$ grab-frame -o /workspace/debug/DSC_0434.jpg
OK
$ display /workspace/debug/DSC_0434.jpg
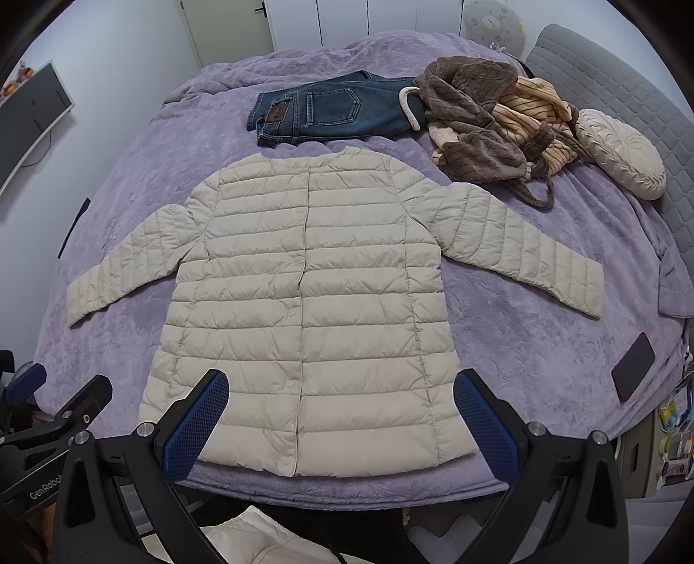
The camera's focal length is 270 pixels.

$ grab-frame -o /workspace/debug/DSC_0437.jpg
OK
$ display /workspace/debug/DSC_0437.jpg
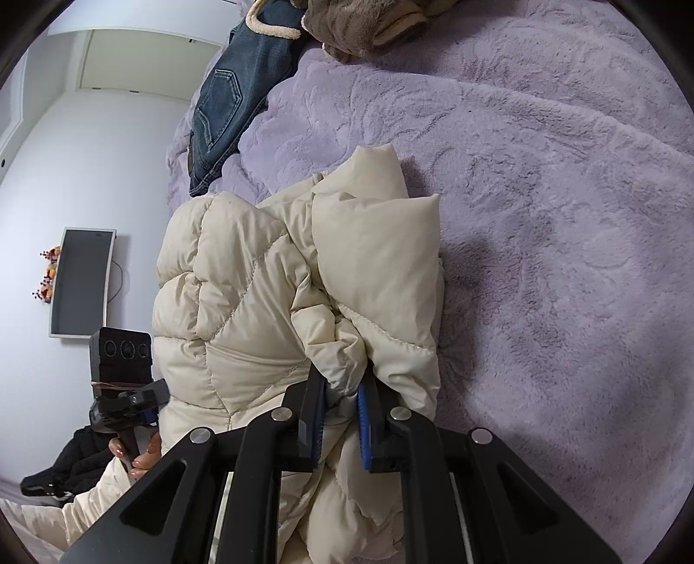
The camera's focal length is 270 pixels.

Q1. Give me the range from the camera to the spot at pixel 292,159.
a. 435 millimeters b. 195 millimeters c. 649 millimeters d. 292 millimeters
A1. b

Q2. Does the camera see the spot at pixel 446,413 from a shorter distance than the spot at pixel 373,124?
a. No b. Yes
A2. b

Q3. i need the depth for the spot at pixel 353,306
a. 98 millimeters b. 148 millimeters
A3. a

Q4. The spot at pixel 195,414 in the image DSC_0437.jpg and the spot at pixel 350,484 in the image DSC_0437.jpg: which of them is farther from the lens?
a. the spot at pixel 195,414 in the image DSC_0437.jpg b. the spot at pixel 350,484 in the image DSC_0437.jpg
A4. a

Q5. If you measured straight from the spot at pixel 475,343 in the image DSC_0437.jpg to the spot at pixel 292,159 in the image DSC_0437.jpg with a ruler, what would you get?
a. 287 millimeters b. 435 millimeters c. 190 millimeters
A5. c

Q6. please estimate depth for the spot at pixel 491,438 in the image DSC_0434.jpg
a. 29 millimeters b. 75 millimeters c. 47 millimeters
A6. b

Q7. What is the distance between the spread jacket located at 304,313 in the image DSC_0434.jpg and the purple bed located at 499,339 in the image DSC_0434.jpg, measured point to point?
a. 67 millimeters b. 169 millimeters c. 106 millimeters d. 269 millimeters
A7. d

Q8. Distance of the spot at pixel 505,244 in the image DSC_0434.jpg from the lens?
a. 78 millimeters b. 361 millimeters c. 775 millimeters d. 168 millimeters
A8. b

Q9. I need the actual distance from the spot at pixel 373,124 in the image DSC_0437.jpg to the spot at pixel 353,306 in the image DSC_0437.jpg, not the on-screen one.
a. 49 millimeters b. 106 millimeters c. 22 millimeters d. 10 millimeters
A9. b

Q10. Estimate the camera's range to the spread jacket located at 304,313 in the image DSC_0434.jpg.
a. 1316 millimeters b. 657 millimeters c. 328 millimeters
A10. c

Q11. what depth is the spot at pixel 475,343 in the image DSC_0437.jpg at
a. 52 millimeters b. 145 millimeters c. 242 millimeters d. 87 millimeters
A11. d

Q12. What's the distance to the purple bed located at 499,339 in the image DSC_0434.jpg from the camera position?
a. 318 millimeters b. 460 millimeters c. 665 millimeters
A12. a

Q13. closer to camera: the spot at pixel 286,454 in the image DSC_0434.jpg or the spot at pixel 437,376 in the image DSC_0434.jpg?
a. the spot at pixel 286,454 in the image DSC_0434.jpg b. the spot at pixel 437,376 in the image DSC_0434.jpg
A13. a

